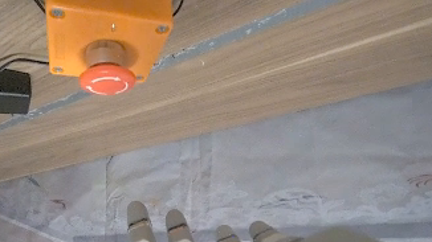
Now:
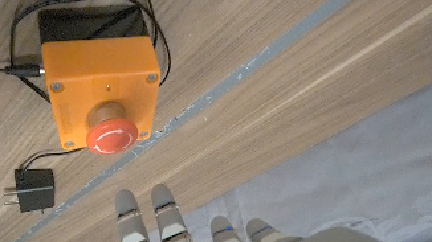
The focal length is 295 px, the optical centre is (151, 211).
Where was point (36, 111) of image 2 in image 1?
[22, 10]
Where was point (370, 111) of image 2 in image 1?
[356, 94]
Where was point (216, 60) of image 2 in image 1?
[231, 8]
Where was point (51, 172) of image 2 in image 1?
[28, 77]
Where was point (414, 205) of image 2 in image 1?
[359, 193]
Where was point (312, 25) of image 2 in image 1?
[335, 0]
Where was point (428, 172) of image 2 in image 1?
[381, 168]
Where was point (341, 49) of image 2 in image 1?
[353, 31]
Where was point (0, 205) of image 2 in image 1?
out of view
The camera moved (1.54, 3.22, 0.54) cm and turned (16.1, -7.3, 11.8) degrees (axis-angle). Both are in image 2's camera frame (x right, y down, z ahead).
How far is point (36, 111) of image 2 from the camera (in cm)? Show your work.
In image 1: (22, 10)
Lens distortion: small, but non-square pixels can throw off triangulation
Estimated depth ≈ 28.9 cm
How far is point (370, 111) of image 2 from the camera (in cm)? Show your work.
In image 1: (356, 94)
Lens distortion: small, but non-square pixels can throw off triangulation
Estimated depth ≈ 44.5 cm
